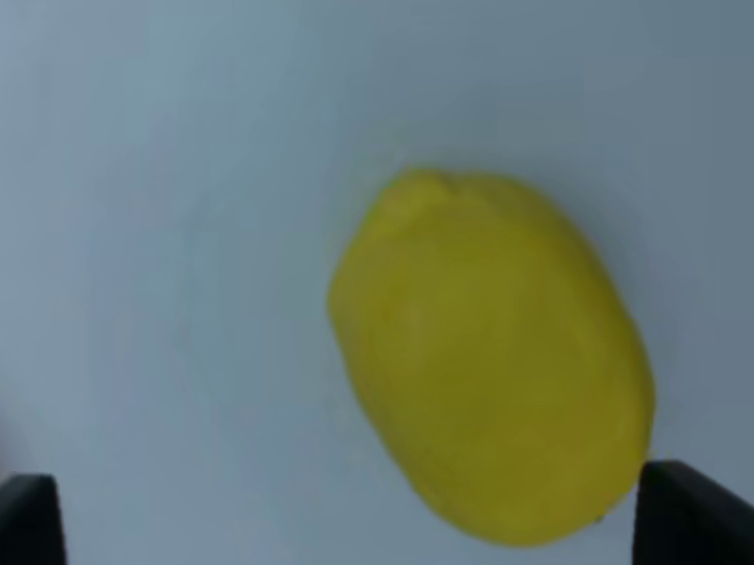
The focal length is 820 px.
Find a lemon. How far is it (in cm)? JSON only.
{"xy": [494, 364], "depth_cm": 15.9}
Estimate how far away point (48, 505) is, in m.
0.116
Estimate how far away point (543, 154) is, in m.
0.201
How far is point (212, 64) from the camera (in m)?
0.185
